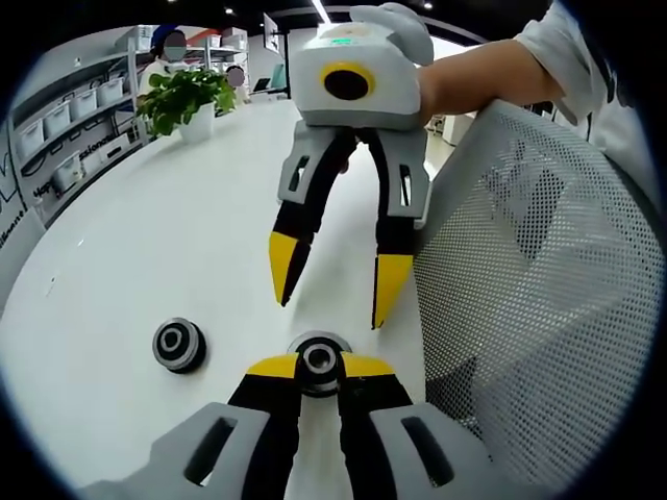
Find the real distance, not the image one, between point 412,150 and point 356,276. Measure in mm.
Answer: Approx. 114 mm.
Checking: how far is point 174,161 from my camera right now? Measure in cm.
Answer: Approx. 45.5 cm.
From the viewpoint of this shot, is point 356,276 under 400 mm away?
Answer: Yes.
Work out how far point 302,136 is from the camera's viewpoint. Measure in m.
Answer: Approx. 0.139 m.
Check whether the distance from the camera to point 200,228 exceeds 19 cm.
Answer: Yes.
